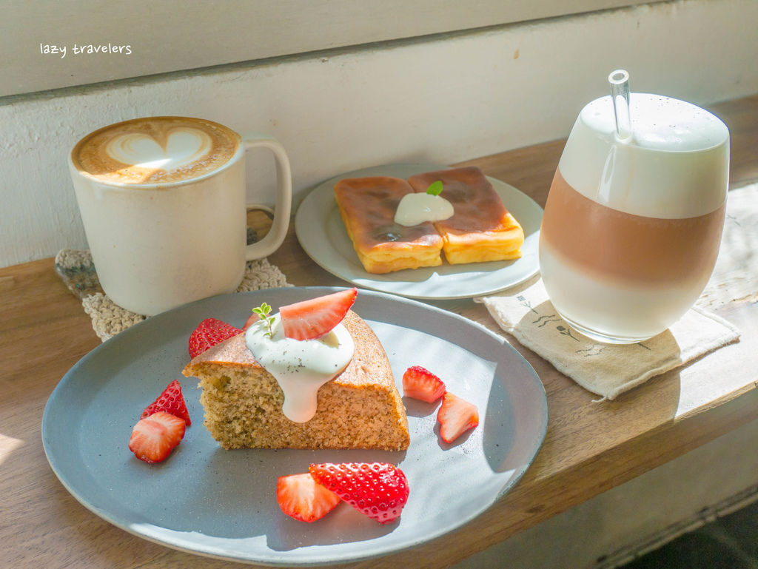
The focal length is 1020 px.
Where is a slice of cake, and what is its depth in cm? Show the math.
Location: (337, 402)
Edges: (184, 373), (403, 405)
Apparent size = √((403 - 184)² + (405 - 373)²) = 221 px
Physical size ≈ 10.4 cm
Distance from the camera = focal length × physical size / apparent size = 1020 × 10.4 / 221 = 48.0 cm
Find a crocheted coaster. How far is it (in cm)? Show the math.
Location: (123, 317)
Edges: (73, 292), (287, 283)
Apparent size = √((287 - 73)² + (292 - 283)²) = 214 px
Physical size ≈ 11.7 cm
Distance from the camera = focal length × physical size / apparent size = 1020 × 11.7 / 214 = 55.8 cm
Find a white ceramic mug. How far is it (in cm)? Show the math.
Location: (171, 209)
Edges: (79, 206), (289, 211)
Apparent size = √((289 - 79)² + (211 - 206)²) = 210 px
Physical size ≈ 10.7 cm
Distance from the camera = focal length × physical size / apparent size = 1020 × 10.7 / 210 = 52.0 cm
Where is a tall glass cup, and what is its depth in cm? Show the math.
Location: (635, 215)
Edges: (599, 340), (667, 97)
Apparent size = √((667 - 599)² + (340 - 97)²) = 252 px
Physical size ≈ 11.8 cm
Distance from the camera = focal length × physical size / apparent size = 1020 × 11.8 / 252 = 47.8 cm
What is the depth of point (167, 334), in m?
0.516
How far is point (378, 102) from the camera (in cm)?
65.1
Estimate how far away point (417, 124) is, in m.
0.677
